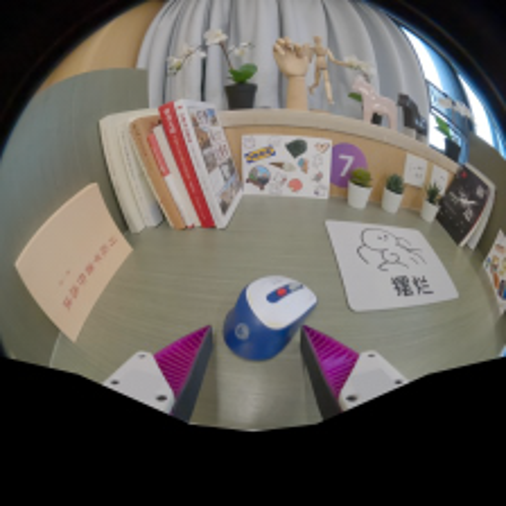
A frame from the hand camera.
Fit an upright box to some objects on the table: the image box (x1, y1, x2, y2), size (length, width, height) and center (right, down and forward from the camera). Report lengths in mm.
- blue and white computer mouse: [224, 276, 316, 361], [98, 61, 41], [17, 65, 195] mm

